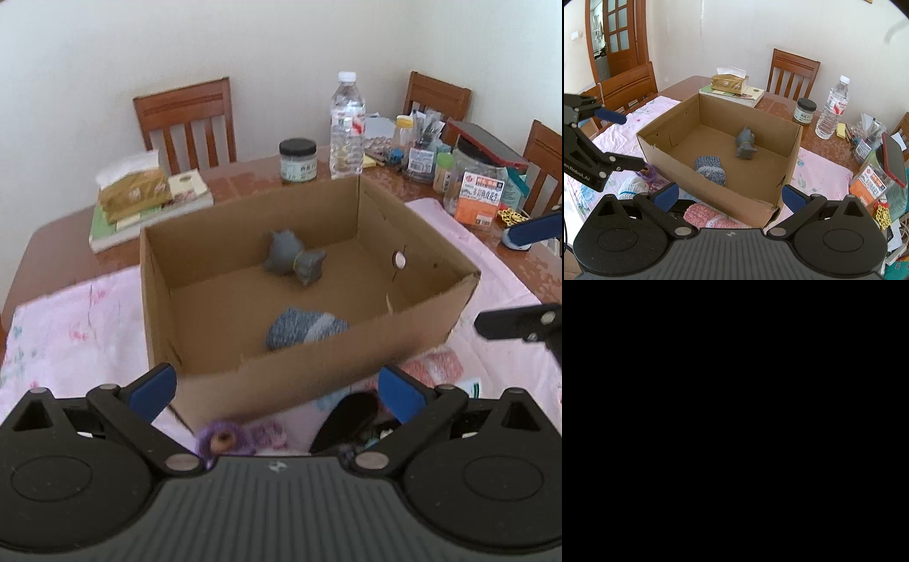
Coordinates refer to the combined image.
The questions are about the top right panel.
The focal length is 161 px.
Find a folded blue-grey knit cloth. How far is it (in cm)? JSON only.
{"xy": [711, 170], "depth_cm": 30.7}
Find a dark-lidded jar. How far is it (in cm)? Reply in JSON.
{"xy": [804, 111], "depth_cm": 48.6}
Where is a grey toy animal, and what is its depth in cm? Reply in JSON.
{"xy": [746, 144], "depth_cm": 37.0}
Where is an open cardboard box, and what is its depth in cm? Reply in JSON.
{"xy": [715, 193], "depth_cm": 23.8}
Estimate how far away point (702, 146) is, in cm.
41.5
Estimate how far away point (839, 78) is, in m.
0.958
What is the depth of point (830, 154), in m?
0.425
